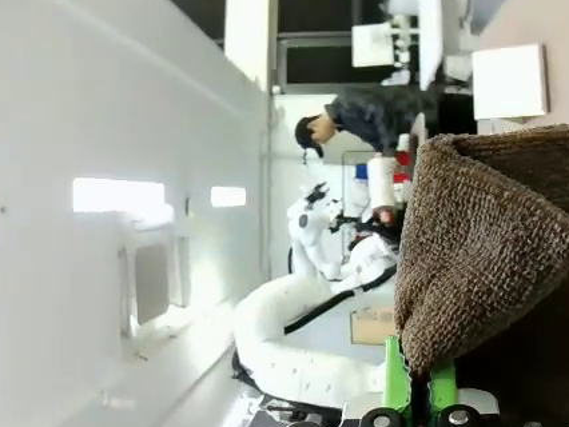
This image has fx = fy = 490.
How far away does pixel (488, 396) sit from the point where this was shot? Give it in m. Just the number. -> 0.10
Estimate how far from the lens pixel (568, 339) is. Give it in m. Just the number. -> 0.12
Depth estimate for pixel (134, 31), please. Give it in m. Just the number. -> 2.95
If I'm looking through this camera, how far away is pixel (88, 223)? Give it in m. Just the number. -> 2.52
